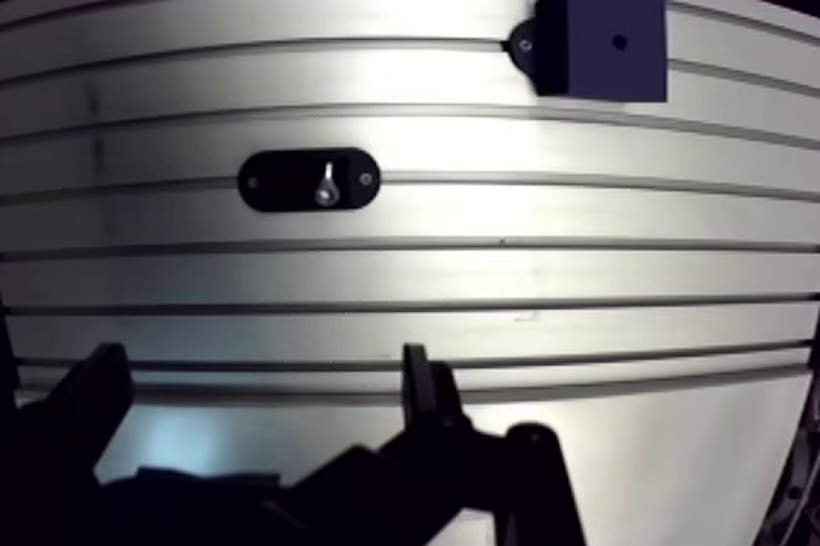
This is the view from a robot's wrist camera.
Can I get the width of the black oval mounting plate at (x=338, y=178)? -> I'd say 4.4 centimeters.
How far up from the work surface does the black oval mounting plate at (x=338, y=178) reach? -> I'd say 5.3 centimeters.
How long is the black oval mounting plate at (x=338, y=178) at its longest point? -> Roughly 10.3 centimeters.
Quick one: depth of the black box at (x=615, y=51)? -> That's 31.6 centimeters.
